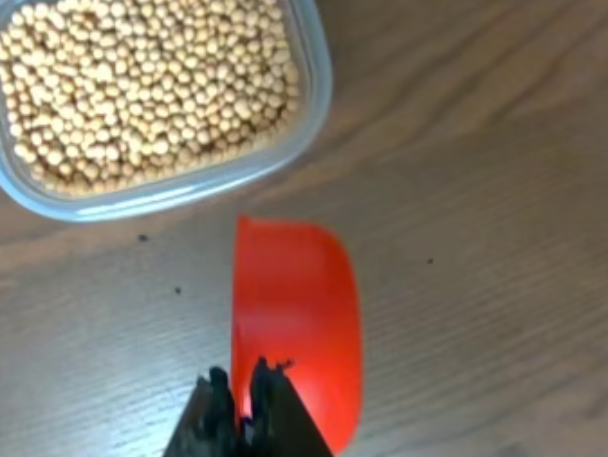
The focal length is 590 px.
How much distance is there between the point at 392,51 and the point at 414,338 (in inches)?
6.39

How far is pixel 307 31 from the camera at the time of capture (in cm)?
25.5

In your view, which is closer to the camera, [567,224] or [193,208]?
[193,208]

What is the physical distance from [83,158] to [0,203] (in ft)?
0.273

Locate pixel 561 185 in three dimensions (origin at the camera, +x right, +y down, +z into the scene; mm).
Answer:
(143, -25, 348)

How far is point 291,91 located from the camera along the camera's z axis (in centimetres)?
27.9

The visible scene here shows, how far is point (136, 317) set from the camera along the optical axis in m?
0.329

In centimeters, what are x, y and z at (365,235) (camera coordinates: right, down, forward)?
(3.3, 0.4, 33.9)

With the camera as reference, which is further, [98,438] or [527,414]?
[527,414]

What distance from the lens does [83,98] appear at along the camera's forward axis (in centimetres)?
26.4

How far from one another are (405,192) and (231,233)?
0.100m

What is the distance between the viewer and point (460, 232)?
1.131ft

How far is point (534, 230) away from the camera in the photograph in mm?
349

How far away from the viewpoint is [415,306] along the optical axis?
34.6cm

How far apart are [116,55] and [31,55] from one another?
0.040 meters

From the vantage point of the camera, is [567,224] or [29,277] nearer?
[29,277]

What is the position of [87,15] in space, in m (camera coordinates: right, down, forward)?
(-0.104, -0.103, 0.268)

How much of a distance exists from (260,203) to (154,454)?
0.523ft

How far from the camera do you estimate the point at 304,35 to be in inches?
10.10

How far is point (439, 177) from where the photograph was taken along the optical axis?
34.0 cm

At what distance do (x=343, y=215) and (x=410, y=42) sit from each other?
0.103m
